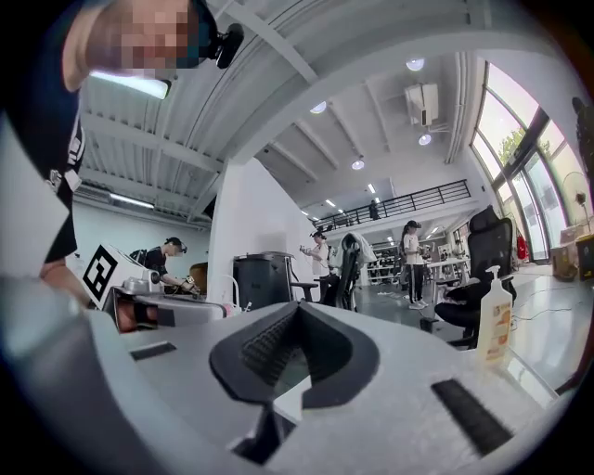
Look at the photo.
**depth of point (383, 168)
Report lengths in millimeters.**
5305 millimeters

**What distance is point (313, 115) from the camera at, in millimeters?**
4205 millimeters

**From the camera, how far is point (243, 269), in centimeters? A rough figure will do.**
146 centimeters

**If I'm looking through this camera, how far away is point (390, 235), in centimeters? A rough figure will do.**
535 centimeters

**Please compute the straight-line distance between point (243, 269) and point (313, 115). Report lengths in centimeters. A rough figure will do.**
560 centimeters

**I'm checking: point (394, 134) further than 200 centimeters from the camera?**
yep

